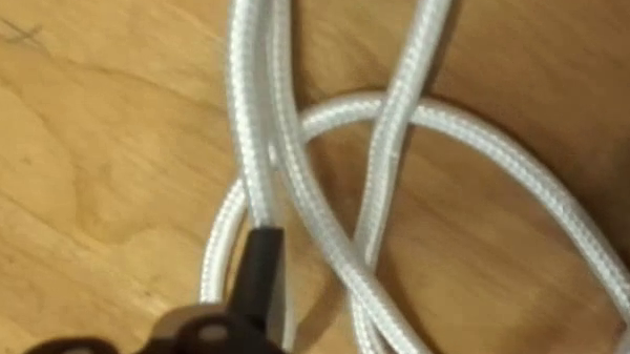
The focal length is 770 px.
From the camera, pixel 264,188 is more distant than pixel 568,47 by 2.5 centimeters.
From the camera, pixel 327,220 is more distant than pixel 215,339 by 6.3 centimeters.
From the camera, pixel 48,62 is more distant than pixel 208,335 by 7.4 centimeters.
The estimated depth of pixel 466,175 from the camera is 16.9 centimeters.
